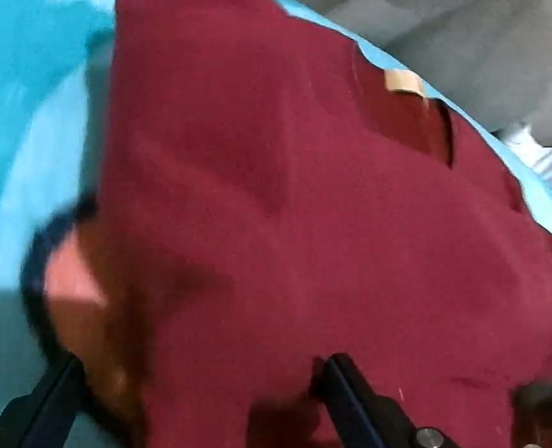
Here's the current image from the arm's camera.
Find a small garment and give the pixel.
=> (301, 208)
Who's farther from the camera here, the spot at pixel (274, 284) or the spot at pixel (482, 269)?
=> Comparing how far the spot at pixel (274, 284) and the spot at pixel (482, 269) are from the camera, the farther is the spot at pixel (482, 269).
Compute the norm of the vector from the spot at pixel (30, 226) to the tan label seen at (405, 82). (in m)
=> Measured in 3D, the distance from the spot at pixel (30, 226) to the tan label seen at (405, 82) is 0.238 m.
What's the distance from my viewpoint to the spot at pixel (197, 373)? (in m)
=> The depth of the spot at pixel (197, 373) is 0.097 m.
